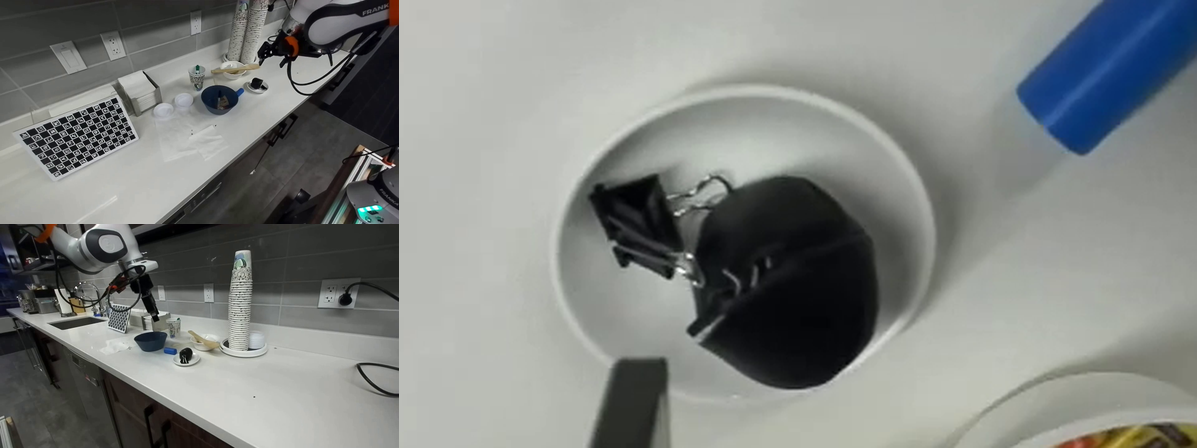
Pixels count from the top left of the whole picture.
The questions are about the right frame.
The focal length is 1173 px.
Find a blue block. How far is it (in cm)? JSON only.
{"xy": [1126, 45], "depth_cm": 32.6}
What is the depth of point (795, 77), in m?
0.353
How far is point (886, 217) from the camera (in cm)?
37.5
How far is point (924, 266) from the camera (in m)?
0.383
